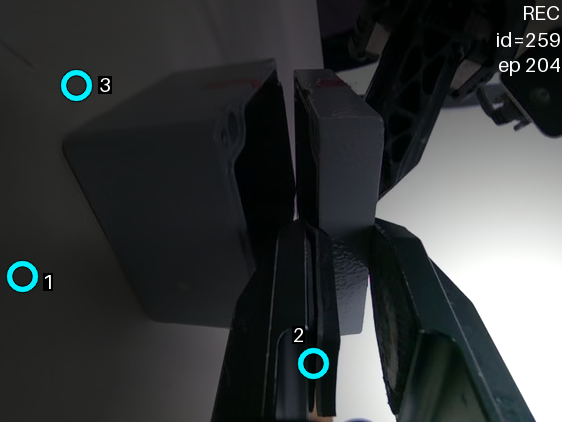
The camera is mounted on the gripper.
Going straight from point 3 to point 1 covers 0.046 m.
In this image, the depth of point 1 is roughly 0.068 m.
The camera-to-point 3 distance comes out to 0.082 m.
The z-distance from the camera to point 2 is 0.064 m.
